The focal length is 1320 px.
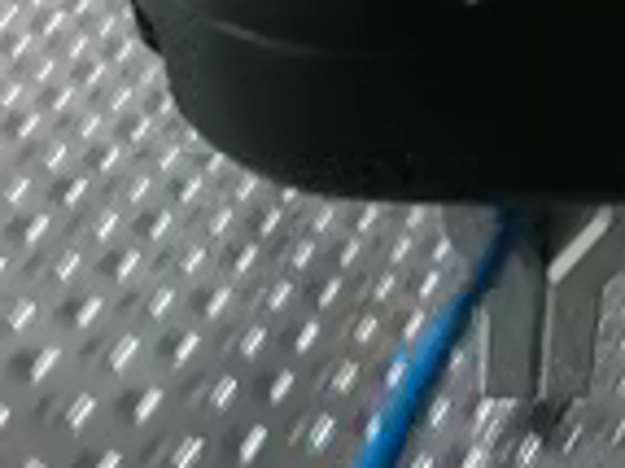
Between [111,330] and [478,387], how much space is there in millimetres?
77

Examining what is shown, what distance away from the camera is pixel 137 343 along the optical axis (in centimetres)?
25.8

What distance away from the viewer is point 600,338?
31.1 centimetres

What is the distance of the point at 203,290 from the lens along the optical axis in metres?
0.280

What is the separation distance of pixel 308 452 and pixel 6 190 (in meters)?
0.095

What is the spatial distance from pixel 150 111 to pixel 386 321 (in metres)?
0.094

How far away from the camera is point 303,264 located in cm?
30.3

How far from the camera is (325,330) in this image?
280 mm

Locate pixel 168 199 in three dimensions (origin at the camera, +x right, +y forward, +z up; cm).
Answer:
(-3.3, 31.0, 0.8)

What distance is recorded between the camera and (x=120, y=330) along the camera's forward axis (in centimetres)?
25.9

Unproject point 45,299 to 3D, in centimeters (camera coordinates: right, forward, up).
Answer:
(-5.1, 26.2, -1.3)

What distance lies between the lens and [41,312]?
0.258 m

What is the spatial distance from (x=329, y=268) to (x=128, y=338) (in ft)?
0.198

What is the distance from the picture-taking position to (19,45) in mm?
358

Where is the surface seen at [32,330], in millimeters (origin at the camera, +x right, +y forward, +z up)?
(-52, 252, -18)

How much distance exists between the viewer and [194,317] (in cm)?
27.1
